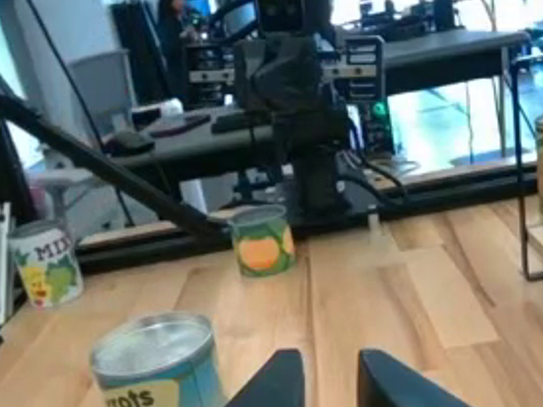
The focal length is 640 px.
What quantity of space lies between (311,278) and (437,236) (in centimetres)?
14.5

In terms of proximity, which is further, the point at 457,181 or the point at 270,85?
the point at 457,181

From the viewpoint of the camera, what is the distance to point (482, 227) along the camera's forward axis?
2.215 feet

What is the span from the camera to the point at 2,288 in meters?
0.716

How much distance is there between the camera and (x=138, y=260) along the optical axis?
78.9 centimetres

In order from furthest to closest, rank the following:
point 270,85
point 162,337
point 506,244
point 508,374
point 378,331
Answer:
point 506,244
point 270,85
point 378,331
point 508,374
point 162,337

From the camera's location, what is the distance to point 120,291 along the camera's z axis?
710mm

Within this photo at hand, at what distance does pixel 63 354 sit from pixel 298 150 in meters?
0.339

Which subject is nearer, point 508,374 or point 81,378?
point 508,374

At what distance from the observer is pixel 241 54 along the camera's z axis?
592 millimetres

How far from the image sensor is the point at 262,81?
569 mm

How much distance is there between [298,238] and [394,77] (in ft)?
1.566

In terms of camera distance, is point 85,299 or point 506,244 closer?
point 506,244

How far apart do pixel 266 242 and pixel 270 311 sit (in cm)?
9.6

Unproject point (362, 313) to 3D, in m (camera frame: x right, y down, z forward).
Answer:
(0.078, 0.095, 0.544)

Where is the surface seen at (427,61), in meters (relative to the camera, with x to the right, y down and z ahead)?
(0.264, -0.237, 1.111)

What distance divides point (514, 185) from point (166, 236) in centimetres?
42.7

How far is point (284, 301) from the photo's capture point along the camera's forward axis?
0.599 meters

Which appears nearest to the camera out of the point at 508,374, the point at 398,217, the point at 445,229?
the point at 508,374

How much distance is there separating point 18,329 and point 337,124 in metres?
0.407

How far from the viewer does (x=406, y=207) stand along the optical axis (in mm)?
761

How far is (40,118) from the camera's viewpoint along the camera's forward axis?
74.8cm

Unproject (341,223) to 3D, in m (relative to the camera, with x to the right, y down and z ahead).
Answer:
(0.081, 0.024, 0.752)
